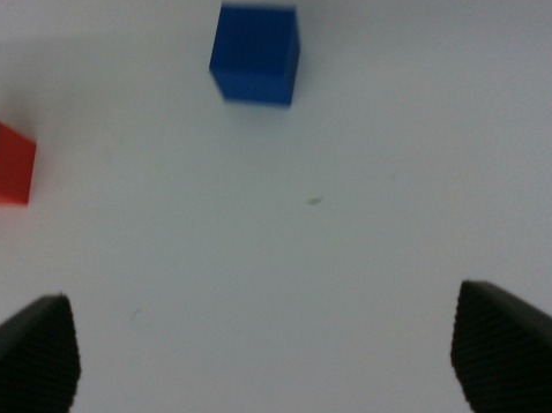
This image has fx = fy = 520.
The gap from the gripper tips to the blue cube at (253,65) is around 9.7 inches.
